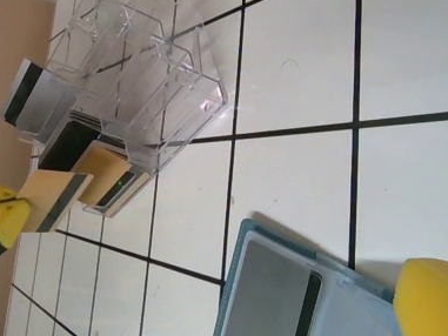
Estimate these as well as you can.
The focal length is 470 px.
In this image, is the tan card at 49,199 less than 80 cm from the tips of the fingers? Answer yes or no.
yes

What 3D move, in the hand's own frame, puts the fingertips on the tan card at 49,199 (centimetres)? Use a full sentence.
It's 9.3 cm left, 16.4 cm down and 24.9 cm forward in the gripper's frame.

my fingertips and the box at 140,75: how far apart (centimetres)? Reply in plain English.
Straight-line range from the fingertips to the box at 140,75: 38.6 cm.

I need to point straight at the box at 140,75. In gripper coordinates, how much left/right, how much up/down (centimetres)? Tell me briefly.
Shift 2.0 cm left and 10.2 cm down.

